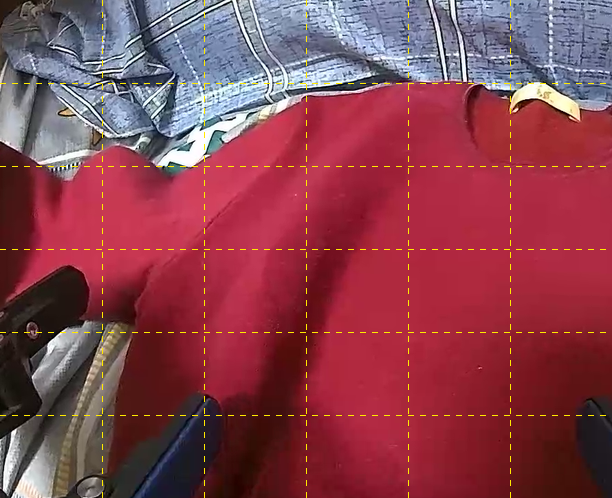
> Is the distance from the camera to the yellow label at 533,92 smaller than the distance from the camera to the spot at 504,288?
No
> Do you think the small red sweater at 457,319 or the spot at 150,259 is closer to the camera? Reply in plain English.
The small red sweater at 457,319 is in front.
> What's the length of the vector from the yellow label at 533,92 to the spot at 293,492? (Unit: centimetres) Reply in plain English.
My estimate is 23.7 centimetres.
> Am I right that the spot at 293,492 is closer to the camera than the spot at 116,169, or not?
Yes
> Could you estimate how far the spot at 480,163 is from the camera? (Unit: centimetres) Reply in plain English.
Estimated at 18.9 centimetres.
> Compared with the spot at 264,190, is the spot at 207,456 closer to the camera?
Yes
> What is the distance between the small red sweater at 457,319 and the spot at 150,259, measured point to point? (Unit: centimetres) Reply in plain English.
approx 14.4 centimetres
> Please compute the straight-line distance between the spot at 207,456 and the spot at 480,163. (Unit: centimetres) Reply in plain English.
Roughly 17.1 centimetres in a straight line.
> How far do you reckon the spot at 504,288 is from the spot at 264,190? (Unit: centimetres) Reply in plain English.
That's roughly 12.8 centimetres.
